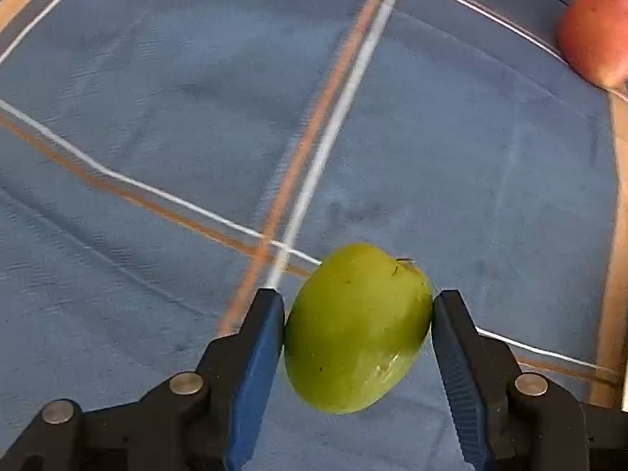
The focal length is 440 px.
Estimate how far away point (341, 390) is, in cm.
10.1
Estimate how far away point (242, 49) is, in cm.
23.2
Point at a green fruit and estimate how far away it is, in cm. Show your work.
Position in the image: (358, 321)
Edges: (295, 301), (413, 360)
Size in pixels = sqrt((413 - 295)^2 + (360 - 301)^2) = 132 px
Actual size: about 3.4 cm
Distance from the camera = focal length * actual size / size in pixels = 440 * 3.4 / 132 = 11.3 cm
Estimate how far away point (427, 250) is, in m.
0.213
